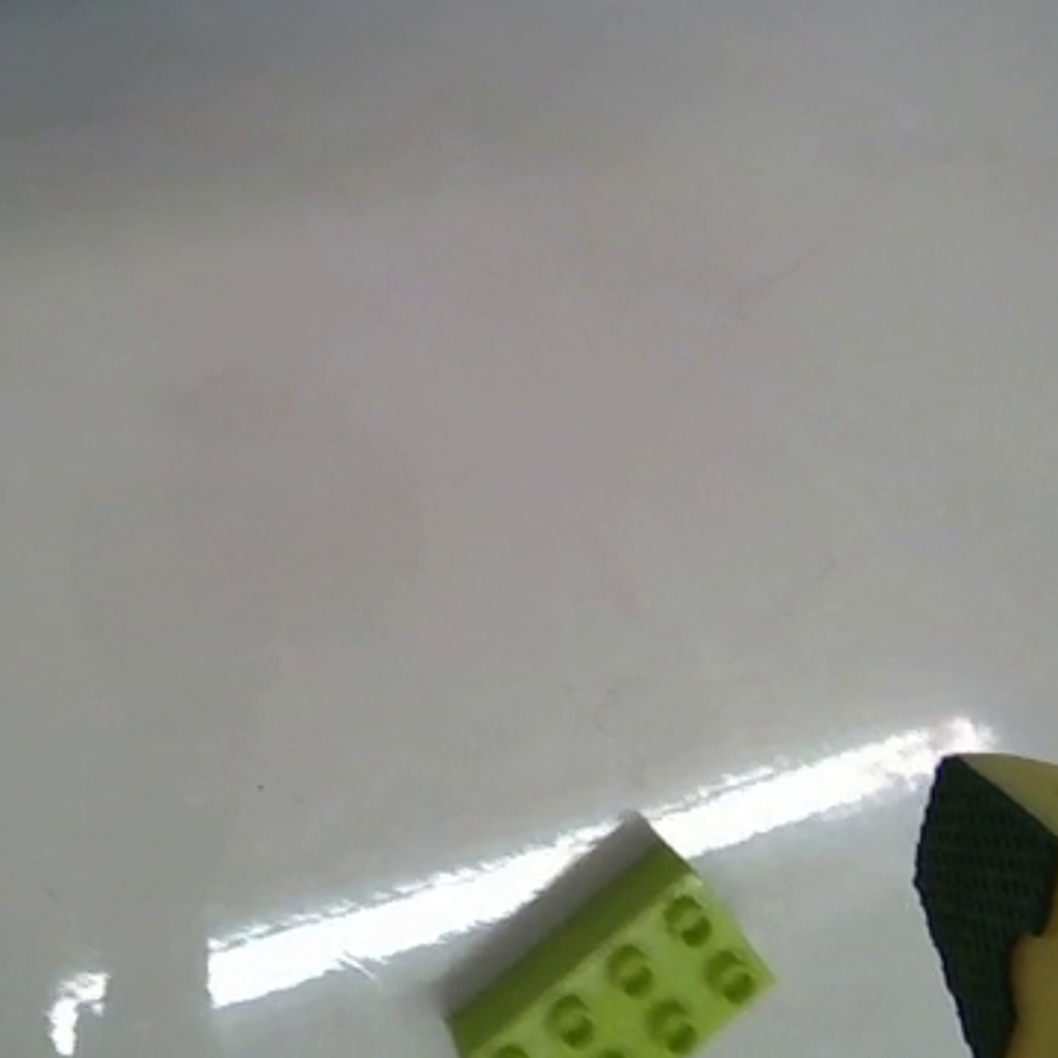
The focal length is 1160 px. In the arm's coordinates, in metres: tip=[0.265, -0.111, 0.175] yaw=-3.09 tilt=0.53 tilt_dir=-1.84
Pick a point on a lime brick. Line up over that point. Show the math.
Lime brick: at (611, 994)
Where the gripper would land: (303, 584)
Error right in the picture ~ 0.063 m
Error up in the picture ~ -0.086 m
Picture right, in the arm's axes = (cos(yaw), sin(yaw)) = (cos(-3.09), sin(-3.09)) = (-0.999, -0.052)
Picture up, in the arm's axes = (-sin(yaw), cos(yaw)) = (0.052, -0.999)
Move = error right * picture right + error up * picture up = 0.063 * (-0.999, -0.052) + (-0.086) * (0.052, -0.999) = (-0.067, 0.083) m
Target = tip + move = (0.265, -0.111) + (-0.067, 0.083) = (0.198, -0.028) m
Length of the move = sqrt((-0.067)**2 + 0.083**2) = 0.107 m
Lined up already (within 0.02 m)? 0.107 >= 0.02, so no
